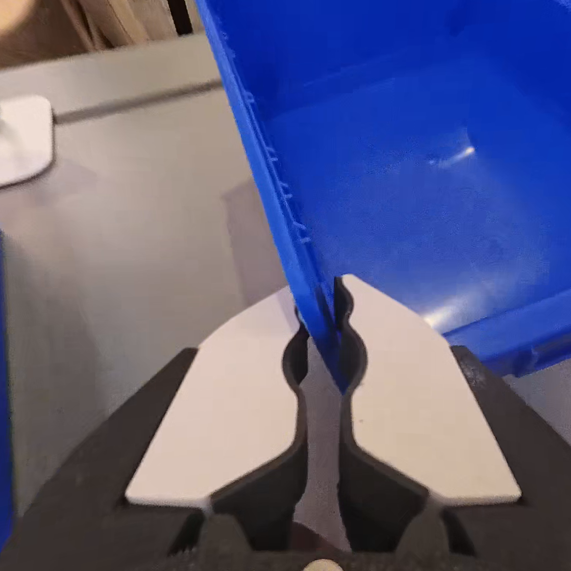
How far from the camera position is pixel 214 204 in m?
0.34

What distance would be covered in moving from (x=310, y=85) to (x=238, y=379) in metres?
0.29

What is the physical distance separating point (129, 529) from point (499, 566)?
2.10 inches

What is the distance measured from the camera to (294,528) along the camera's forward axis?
0.17 m

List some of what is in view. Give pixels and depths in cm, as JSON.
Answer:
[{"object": "empty blue bin", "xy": [520, 172], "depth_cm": 22.4}, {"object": "grey worktop", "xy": [123, 248], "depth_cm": 31.3}]

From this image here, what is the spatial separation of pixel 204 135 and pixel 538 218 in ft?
1.04

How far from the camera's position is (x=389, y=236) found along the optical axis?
22.4 cm

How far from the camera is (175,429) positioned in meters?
0.07

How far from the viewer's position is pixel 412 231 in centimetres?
22.2

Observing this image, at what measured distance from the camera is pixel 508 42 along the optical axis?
0.27 meters

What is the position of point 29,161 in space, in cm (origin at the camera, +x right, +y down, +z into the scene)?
(-23.0, -11.1, 40.1)

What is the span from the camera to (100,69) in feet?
1.76

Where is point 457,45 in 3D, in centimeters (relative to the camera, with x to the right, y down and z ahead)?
(13.4, -18.2, 30.2)

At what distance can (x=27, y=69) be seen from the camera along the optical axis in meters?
0.55

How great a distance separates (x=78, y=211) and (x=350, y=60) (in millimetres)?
249
